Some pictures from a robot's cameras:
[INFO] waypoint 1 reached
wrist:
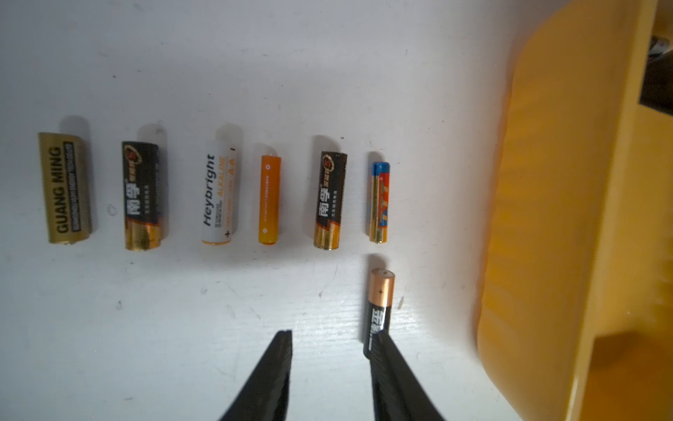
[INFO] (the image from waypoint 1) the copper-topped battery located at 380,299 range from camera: 132 millimeters
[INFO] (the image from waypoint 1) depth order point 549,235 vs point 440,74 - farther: point 440,74
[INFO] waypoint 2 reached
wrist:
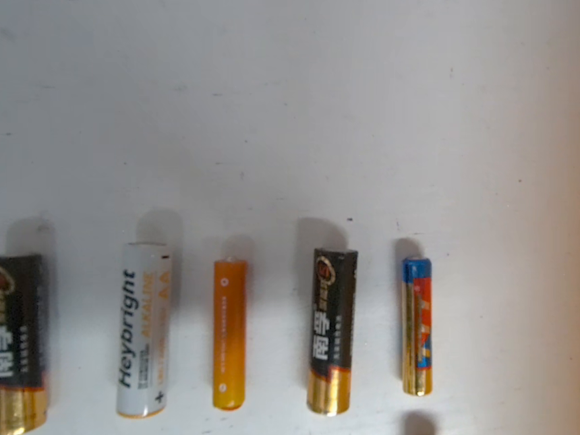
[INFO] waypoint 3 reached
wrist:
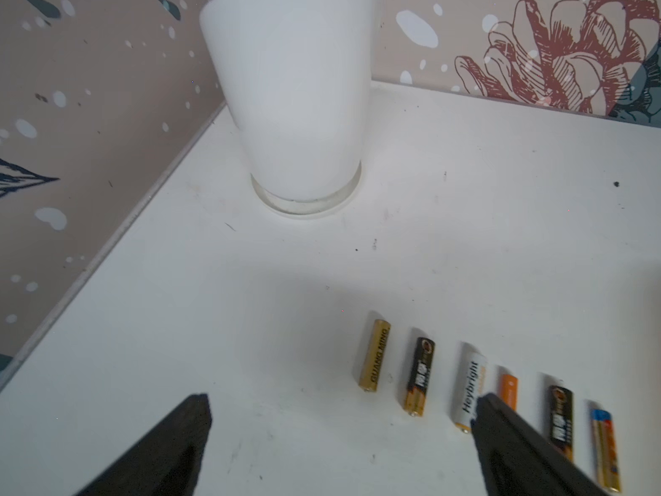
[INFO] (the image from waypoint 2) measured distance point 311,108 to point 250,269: 53 millimeters
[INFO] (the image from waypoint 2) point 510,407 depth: 149 millimeters
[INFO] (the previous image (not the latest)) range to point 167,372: 155 millimeters
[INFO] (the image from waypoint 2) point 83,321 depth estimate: 156 millimeters
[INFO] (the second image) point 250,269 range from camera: 153 millimeters
